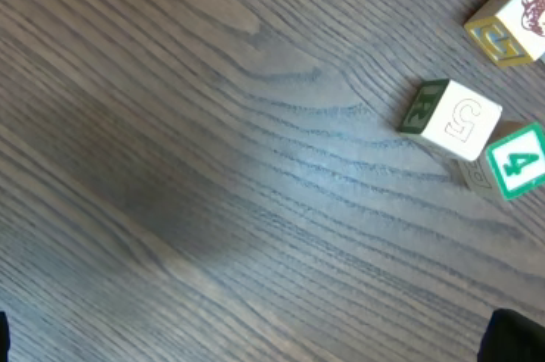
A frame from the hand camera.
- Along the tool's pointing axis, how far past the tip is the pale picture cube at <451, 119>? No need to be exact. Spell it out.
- fourteen centimetres
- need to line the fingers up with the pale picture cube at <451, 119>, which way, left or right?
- right
